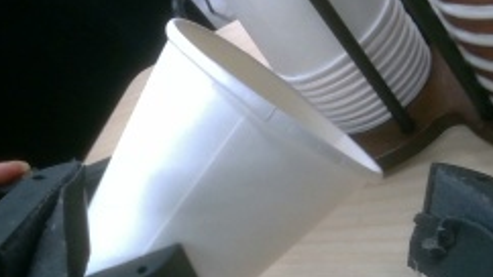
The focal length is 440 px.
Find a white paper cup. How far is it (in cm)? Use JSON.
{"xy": [235, 170], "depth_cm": 11.0}
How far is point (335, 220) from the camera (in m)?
0.24
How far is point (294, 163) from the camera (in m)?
0.11
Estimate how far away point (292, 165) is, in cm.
10.9
